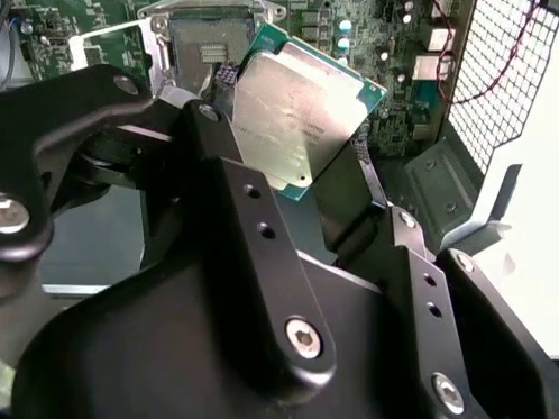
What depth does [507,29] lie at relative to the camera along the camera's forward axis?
0.22 meters

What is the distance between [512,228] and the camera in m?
0.24

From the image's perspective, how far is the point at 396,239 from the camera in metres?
0.12

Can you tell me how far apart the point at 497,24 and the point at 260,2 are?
145 mm

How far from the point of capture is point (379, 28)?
0.31m

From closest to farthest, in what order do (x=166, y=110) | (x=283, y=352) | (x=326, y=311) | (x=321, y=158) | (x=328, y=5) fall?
(x=283, y=352)
(x=326, y=311)
(x=166, y=110)
(x=321, y=158)
(x=328, y=5)

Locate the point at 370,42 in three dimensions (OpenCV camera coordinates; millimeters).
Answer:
(64, -118, 312)

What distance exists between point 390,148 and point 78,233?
248 mm

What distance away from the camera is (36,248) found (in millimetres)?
60

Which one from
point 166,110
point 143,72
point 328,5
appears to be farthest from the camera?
point 143,72

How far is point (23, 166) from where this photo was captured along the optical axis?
0.223 ft

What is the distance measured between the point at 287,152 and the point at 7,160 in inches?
3.89

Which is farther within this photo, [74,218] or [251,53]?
[74,218]

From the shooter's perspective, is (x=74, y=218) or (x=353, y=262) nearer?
(x=353, y=262)

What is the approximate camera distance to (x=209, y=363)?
0.06m

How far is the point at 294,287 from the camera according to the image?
74 millimetres

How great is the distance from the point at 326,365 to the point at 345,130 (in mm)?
100

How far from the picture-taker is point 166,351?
0.06 metres

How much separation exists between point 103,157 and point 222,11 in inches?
9.03

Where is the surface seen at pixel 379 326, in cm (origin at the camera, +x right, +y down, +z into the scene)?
(2.0, 2.3, 9.1)

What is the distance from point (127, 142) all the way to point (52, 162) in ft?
0.07

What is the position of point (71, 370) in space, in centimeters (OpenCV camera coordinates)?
(-2.5, 1.9, 5.2)

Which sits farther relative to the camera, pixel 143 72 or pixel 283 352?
pixel 143 72
